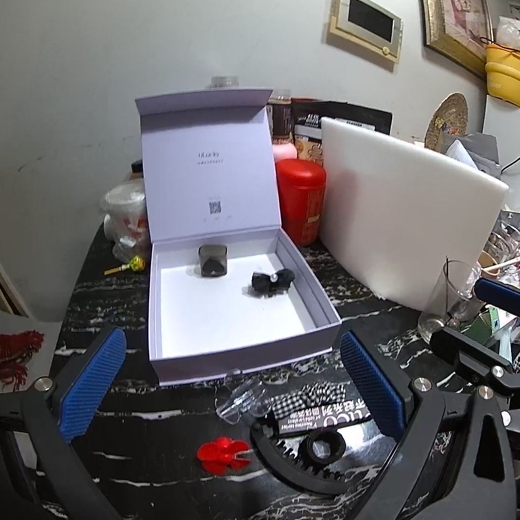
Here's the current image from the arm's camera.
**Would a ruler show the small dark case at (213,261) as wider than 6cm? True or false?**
false

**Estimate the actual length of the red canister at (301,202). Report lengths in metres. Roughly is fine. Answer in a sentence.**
Lengthwise, the red canister at (301,202) comes in at around 0.17m.

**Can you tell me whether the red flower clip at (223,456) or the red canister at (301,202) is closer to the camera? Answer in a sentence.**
Of the red flower clip at (223,456) and the red canister at (301,202), nearest the camera position is the red flower clip.

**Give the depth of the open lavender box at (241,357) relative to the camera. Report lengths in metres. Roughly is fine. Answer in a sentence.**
Looking through the camera, the open lavender box at (241,357) is about 0.28m away.

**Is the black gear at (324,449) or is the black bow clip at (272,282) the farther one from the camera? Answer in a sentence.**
Out of the black gear at (324,449) and the black bow clip at (272,282), the one further from the camera is the black bow clip.

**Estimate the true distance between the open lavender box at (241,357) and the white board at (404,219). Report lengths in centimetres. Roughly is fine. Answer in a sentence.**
The open lavender box at (241,357) and the white board at (404,219) are 29cm apart.

